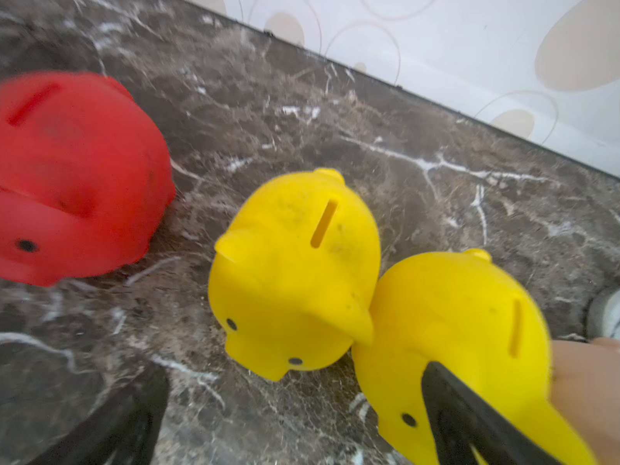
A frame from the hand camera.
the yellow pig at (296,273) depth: 12.0 centimetres
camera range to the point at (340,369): 20.5 centimetres
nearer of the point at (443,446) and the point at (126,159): the point at (443,446)
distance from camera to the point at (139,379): 8.0 centimetres
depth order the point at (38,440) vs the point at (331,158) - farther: the point at (331,158)
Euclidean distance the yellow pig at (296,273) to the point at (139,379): 6.8 centimetres
